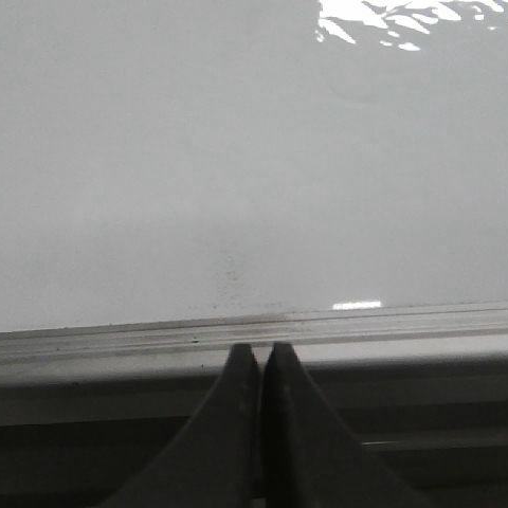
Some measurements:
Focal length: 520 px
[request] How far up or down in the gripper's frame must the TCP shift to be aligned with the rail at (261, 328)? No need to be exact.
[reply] 0.03 m down
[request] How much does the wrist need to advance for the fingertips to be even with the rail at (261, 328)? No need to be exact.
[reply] ~0.07 m
